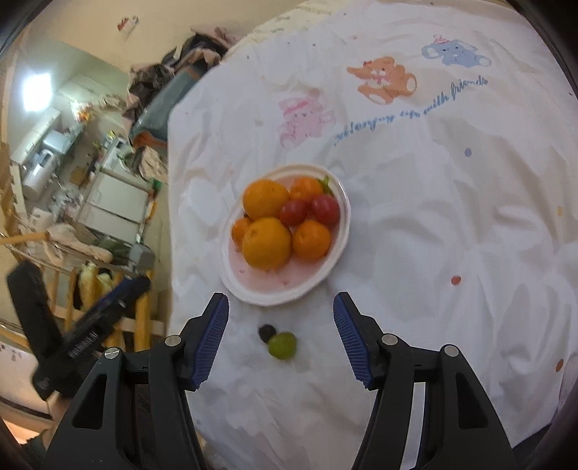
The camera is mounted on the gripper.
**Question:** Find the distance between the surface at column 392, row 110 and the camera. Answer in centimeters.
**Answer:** 24.1 cm.

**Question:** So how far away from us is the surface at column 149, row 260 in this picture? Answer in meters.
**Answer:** 1.735 m.

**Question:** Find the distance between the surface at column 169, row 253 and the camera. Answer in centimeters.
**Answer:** 160.0 cm.

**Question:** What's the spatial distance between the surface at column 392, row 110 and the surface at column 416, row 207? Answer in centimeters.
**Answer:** 15.7 cm.

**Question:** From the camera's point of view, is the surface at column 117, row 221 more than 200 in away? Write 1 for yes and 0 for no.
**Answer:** 0

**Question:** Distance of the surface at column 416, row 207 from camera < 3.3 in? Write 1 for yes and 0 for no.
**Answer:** 0

